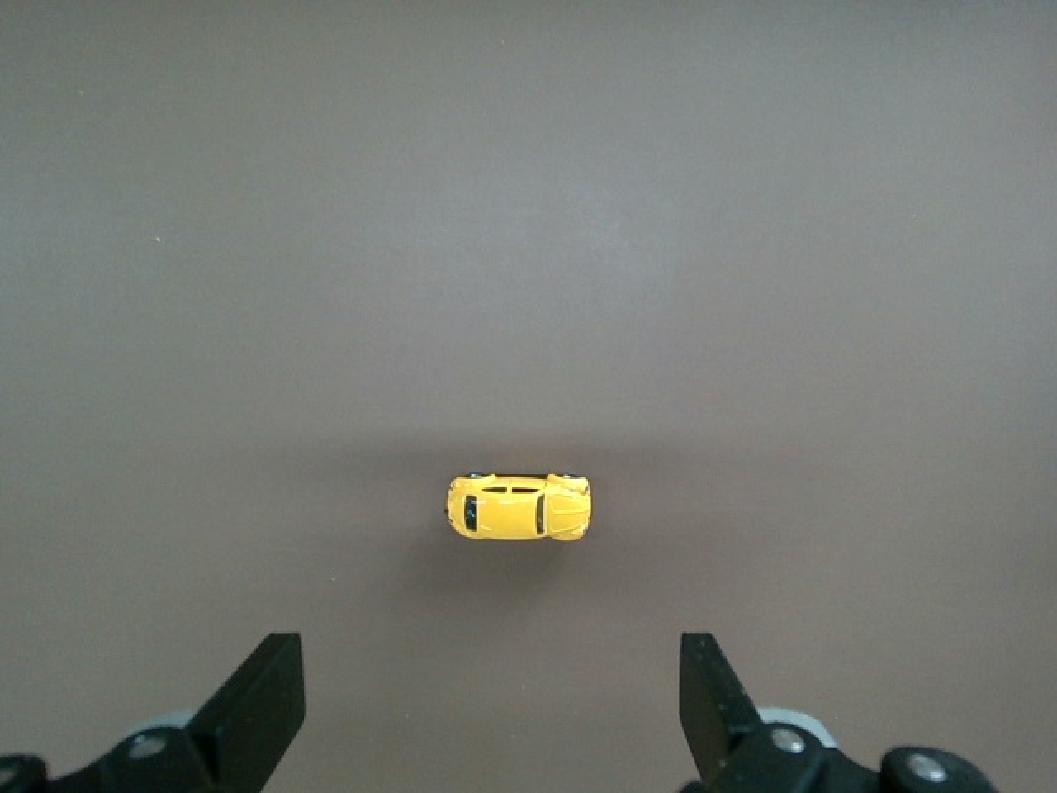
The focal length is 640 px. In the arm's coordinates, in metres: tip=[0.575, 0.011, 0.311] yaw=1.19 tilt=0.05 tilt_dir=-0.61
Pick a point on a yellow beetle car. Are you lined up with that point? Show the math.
Yellow beetle car: pixel (489, 504)
Spot straight below the gripper: (525, 426)
Gap right in the image ≈ -0.025 m
Gap up in the image ≈ -0.049 m
Image right, in the arm's axes = (cos(yaw), sin(yaw)) = (cos(1.19), sin(1.19)) = (0.372, 0.928)
Image up, in the arm's axes = (-sin(yaw), cos(yaw)) = (-0.928, 0.372)
Move = gap right × image right + gap up × image up = -0.025 × (0.372, 0.928) + (-0.049) × (-0.928, 0.372) = (0.036, -0.041) m
Goal = tip + move = (0.575, 0.011) + (0.036, -0.041) = (0.611, -0.030) m
Distance to move = √(0.036² + (-0.041)²) = 0.055 m
Lined up (within 0.02 m)? 0.055 ≥ 0.02, so no
